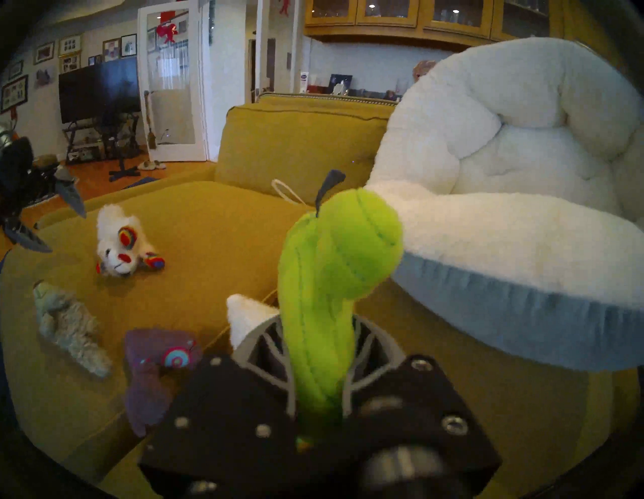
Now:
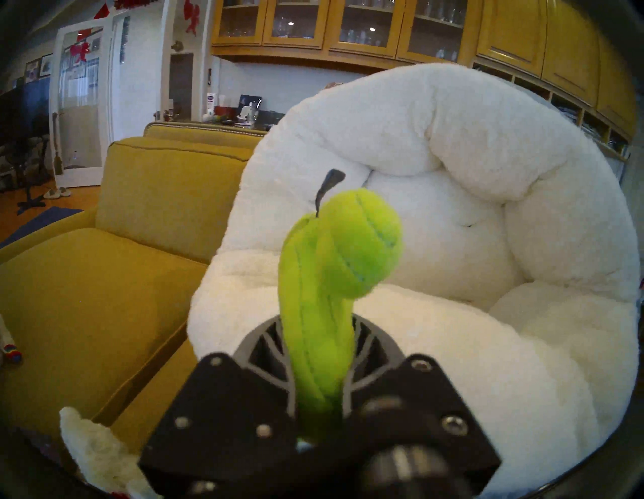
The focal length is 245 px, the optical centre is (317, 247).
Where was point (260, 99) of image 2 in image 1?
[351, 78]
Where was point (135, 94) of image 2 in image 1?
[224, 76]
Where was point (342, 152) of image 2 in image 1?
[486, 102]
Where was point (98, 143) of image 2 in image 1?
[191, 123]
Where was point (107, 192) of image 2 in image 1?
[226, 150]
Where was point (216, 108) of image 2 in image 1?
[309, 87]
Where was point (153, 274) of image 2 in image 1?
[288, 212]
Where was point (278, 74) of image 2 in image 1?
[369, 53]
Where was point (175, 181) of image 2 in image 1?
[300, 139]
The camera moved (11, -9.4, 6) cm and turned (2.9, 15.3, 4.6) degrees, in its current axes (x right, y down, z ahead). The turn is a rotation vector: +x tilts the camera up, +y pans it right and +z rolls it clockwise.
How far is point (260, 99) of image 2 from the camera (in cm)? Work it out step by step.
In image 1: (351, 78)
Lens distortion: too large to triangulate
Depth: about 179.7 cm
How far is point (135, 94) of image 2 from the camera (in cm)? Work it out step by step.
In image 1: (224, 76)
Lens distortion: too large to triangulate
Depth: about 255.4 cm
